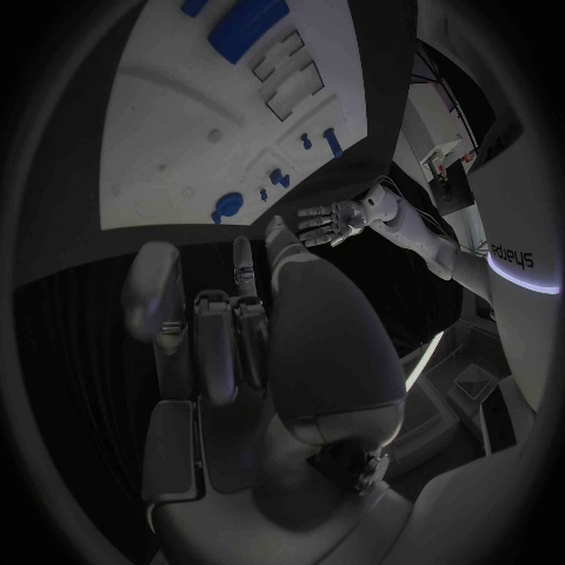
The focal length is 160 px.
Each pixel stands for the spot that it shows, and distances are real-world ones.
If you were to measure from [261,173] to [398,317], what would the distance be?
4.210 feet

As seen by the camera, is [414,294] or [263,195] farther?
[414,294]

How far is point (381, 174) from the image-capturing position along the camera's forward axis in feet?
1.674

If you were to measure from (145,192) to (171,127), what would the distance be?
0.351 feet

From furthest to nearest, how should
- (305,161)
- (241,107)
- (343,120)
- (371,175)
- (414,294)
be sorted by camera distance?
(414,294) → (371,175) → (305,161) → (343,120) → (241,107)

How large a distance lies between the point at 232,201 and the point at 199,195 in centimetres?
7.6

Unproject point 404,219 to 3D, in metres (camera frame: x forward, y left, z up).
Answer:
(0.341, -0.344, 0.138)

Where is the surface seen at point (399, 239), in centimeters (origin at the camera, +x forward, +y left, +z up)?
(36.5, -34.1, 9.7)

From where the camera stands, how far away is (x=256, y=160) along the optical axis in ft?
0.796

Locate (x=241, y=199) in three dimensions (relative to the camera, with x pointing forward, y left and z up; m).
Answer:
(0.321, 0.079, 0.144)

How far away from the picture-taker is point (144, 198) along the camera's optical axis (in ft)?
0.584

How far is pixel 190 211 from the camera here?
27.9 cm

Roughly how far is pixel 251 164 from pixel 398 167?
158.9 cm

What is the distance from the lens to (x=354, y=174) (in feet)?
1.451

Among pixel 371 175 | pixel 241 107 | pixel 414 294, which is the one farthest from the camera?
pixel 414 294

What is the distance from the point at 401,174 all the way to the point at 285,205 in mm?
1398

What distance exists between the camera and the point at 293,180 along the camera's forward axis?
14.03 inches

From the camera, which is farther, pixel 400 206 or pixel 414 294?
pixel 414 294

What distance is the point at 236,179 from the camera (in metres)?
0.267

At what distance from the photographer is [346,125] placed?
0.739ft

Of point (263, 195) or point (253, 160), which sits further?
point (263, 195)

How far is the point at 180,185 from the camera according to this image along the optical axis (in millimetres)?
205

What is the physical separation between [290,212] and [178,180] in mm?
405
